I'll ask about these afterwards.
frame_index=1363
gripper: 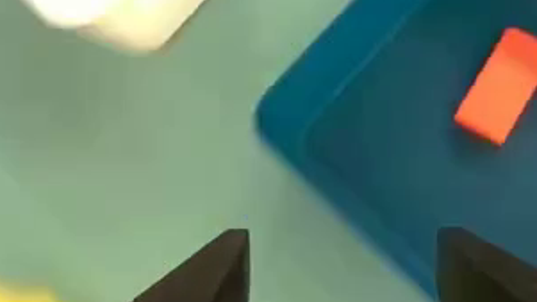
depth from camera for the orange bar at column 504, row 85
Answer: 0.325m
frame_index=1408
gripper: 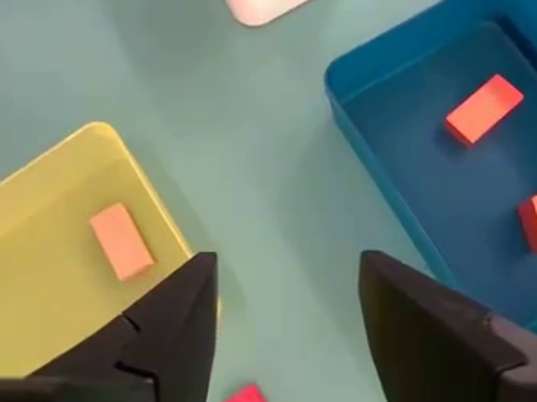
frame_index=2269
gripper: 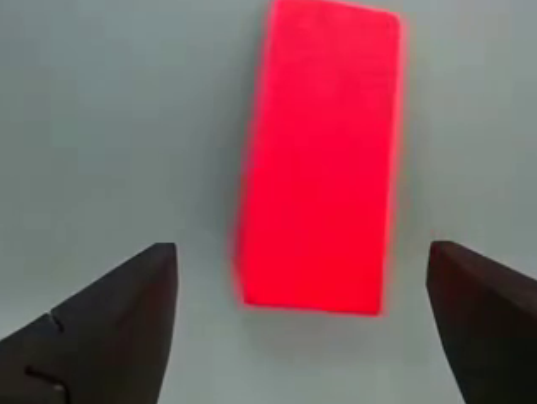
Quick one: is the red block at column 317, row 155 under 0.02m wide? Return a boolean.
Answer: false
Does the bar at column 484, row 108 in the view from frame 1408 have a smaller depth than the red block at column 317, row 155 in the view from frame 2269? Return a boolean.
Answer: false
